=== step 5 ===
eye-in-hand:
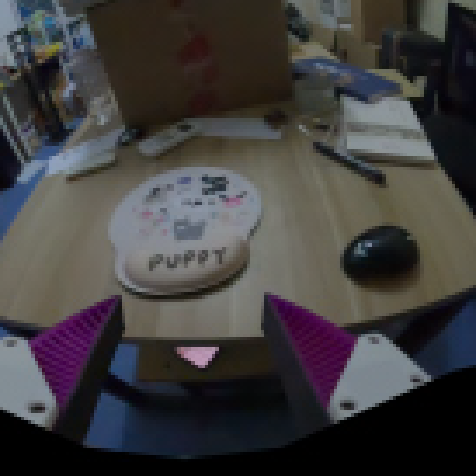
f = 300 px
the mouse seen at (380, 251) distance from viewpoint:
321mm
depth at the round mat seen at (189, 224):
432mm
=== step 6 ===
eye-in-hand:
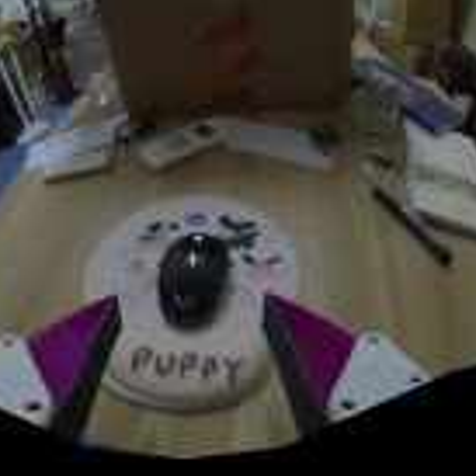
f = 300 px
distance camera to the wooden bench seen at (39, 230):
357mm
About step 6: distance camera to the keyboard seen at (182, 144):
436mm
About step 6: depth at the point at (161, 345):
255mm
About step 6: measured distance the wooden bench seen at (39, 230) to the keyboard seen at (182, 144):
248mm
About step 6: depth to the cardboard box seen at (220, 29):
383mm
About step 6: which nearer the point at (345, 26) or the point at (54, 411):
the point at (54, 411)
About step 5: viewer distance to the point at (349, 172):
471mm
